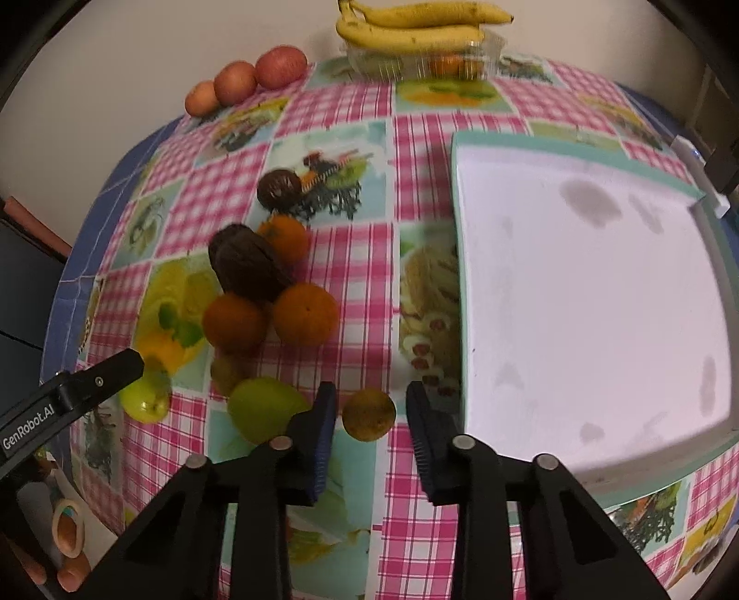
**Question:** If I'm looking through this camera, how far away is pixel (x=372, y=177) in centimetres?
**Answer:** 19.7

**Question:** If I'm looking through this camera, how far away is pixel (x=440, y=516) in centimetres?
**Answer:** 11.9

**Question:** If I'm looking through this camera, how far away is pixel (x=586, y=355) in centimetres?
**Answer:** 12.5

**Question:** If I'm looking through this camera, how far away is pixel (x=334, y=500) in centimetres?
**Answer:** 13.1

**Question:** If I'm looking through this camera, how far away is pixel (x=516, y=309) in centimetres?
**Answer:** 14.3

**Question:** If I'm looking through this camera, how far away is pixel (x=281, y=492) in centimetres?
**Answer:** 6.1

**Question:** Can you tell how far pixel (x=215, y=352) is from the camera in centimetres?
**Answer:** 17.7

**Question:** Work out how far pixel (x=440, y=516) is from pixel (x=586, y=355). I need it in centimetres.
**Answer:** 12.0

